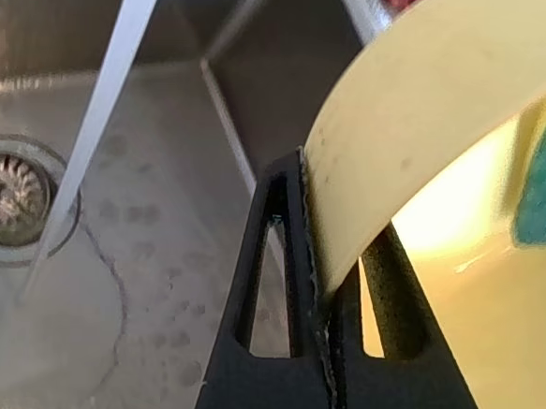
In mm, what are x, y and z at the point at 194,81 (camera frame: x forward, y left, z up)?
(616, 80, 125)

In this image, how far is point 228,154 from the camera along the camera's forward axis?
2.008 feet

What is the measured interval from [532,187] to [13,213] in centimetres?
44.5

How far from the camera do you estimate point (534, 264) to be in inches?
7.02

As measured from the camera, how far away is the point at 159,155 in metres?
0.578

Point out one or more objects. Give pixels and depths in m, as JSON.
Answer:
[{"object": "drain", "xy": [5, 197], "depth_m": 0.504}]

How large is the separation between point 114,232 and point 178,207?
0.220 ft

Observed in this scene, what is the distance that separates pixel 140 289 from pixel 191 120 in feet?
0.585

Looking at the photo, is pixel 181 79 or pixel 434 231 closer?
pixel 434 231

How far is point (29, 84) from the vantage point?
53.6 centimetres

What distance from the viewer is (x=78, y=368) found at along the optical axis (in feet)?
1.593

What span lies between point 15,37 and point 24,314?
22.1 cm

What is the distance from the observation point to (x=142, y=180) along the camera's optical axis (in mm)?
563

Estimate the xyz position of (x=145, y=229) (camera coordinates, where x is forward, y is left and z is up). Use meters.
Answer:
(0.551, 0.116, -0.023)

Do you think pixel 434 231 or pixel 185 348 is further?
pixel 185 348

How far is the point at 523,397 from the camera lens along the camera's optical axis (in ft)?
0.533

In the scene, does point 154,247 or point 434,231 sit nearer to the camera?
point 434,231

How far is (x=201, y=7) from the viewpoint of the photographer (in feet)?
1.759
